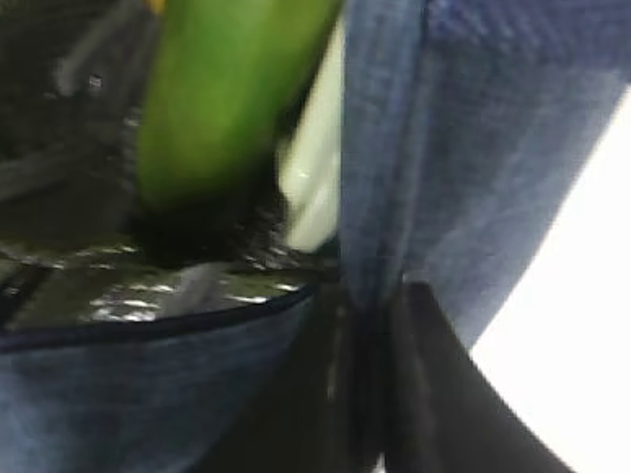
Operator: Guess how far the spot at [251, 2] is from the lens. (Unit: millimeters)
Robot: 164 mm.
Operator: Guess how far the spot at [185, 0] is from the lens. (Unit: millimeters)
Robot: 175 mm.
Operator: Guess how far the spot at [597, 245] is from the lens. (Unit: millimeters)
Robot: 258 mm.
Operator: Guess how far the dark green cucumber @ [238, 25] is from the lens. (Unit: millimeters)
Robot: 169 mm.
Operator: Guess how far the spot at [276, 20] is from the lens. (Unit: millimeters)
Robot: 167 mm.
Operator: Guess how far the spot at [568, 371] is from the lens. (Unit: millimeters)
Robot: 271 mm.
